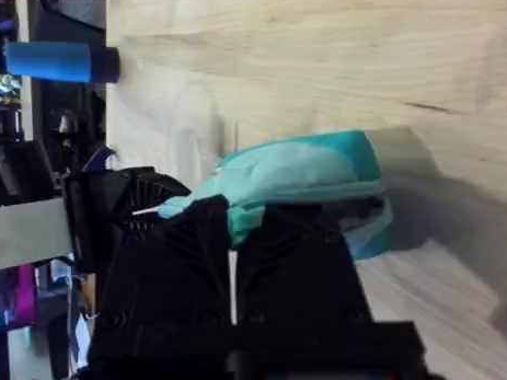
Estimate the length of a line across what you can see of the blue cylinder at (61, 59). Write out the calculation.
Physical span ~ 7.4 cm
Opposite edges: (60, 81), (63, 42)
Apparent span = sqrt((63 - 60)**2 + (81 - 42)**2) = 39 px
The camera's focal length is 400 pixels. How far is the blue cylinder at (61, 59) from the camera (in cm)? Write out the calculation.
Distance from the camera = focal length * physical span / apparent span = 400 * 7.4 / 39 = 75.9 cm
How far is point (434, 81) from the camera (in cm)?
23.0
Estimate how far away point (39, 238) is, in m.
0.378
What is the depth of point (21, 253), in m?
0.368
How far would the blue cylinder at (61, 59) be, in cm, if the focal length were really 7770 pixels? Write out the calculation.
Distance from the camera = focal length * physical span / apparent span = 7770 * 7.4 / 39 = 1474.3 cm
